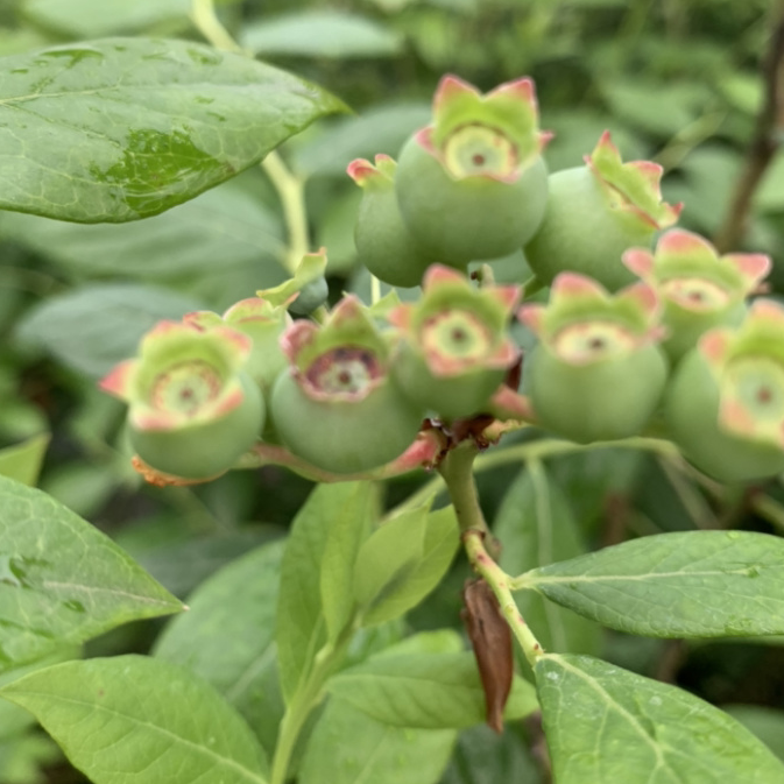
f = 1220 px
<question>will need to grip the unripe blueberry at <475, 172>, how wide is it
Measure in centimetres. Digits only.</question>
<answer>1.0</answer>
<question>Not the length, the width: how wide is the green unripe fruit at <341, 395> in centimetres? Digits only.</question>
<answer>1.0</answer>
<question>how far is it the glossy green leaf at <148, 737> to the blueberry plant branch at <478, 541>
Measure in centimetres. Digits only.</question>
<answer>3.2</answer>
